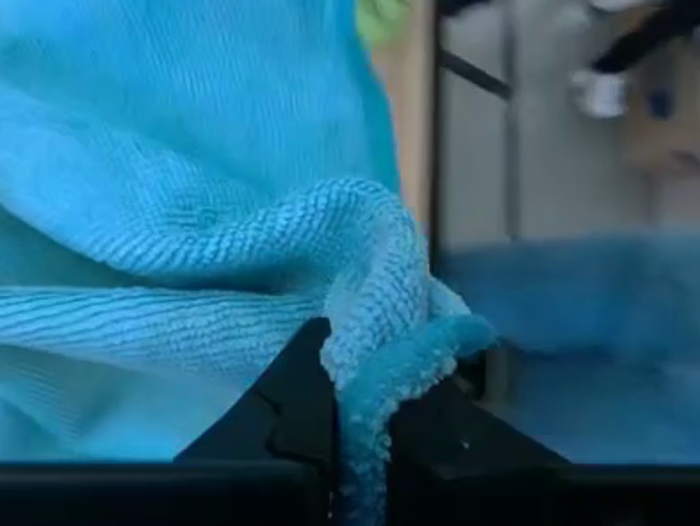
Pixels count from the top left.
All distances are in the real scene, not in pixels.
I'm wondering how far the point at (565, 161) is from the point at (68, 371). Roughly is fine. Use a full sentence.

The distance of the point at (68, 371) from the point at (565, 161) is about 2.47 m.

Let me know the depth of the point at (663, 123). Roughly is fine. Use a full sentence.

The distance from the camera to the point at (663, 123) is 2.49 m.

How far back from the lens is the point at (428, 34)? Roughly is fine. Tell me briefly.

The camera depth at the point at (428, 34) is 0.42 m.

Tell me if the point at (565, 161) is nearer to the camera than 2 m.

no

I need to know which of the point at (563, 18) and the point at (68, 371) is farther from the camera. Use a full sentence.

Out of the point at (563, 18) and the point at (68, 371), the one further from the camera is the point at (563, 18).

For this image, is the camera closer to the point at (31, 20) or not, when compared with the point at (437, 441)?

no

How far is the point at (428, 34) away from the point at (437, 441)? Roughly is fine. Use a full sentence.

The vector from the point at (428, 34) to the point at (437, 441) has a length of 0.40 m.

